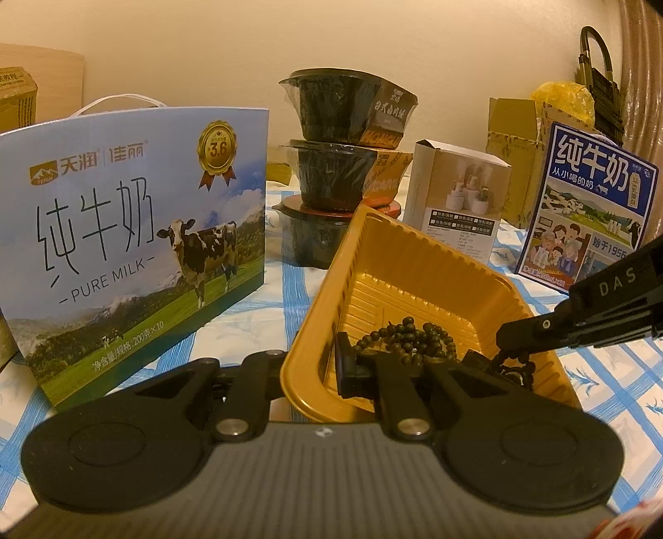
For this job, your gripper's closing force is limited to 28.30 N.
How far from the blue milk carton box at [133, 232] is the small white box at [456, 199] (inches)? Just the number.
16.0

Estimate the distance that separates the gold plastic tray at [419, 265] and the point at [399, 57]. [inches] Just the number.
41.8

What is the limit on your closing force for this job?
28.30 N

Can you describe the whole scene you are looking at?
You are facing a table with a blue and white patterned cloth, with a yellow plastic tray holding dark beads right in front of your gripper. A large milk box with a cow picture stands on the left, and a stack of dark containers, a small white box and a blue milk box stand farther back. Brown cardboard, a yellow plastic bag and a curtain can be seen in the background.

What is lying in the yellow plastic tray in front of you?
Dark round beads are lying in the yellow tray.

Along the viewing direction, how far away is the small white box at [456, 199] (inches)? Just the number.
16.4

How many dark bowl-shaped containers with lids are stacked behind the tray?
Three

